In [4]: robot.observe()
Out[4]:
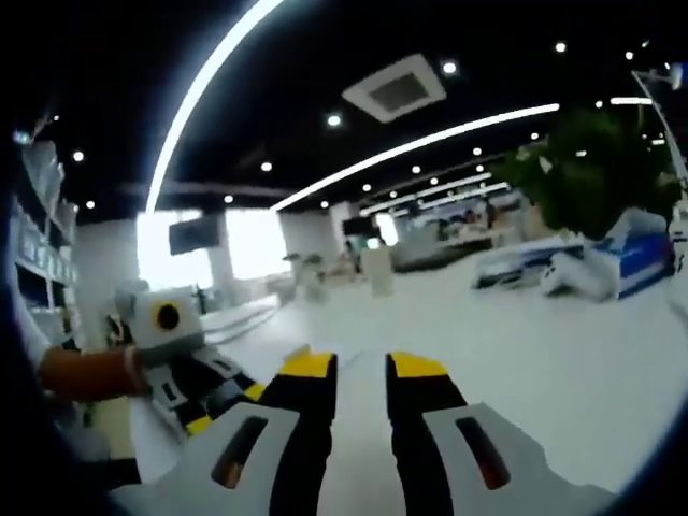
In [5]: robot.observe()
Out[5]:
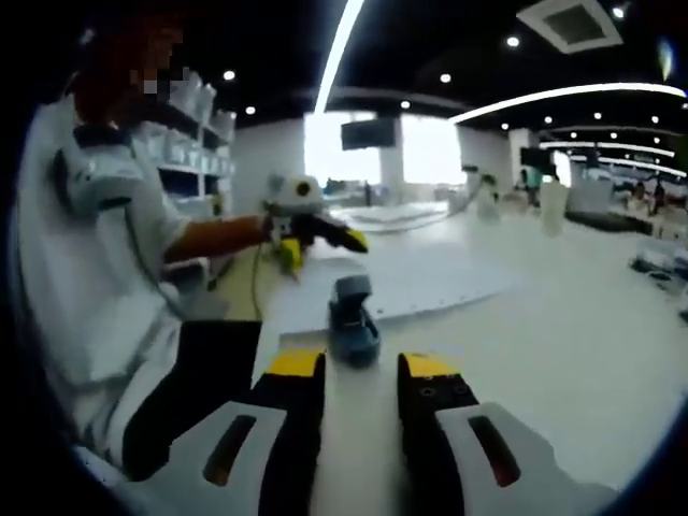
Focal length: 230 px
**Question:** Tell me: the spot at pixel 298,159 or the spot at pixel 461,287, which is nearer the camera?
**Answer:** the spot at pixel 461,287

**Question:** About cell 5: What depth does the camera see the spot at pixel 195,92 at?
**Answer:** ~1.49 metres

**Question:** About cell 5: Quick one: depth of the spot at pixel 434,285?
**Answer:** ~0.24 metres

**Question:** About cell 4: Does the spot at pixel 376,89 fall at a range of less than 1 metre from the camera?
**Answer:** nope

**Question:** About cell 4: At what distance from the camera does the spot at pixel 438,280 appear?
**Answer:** ~0.61 metres

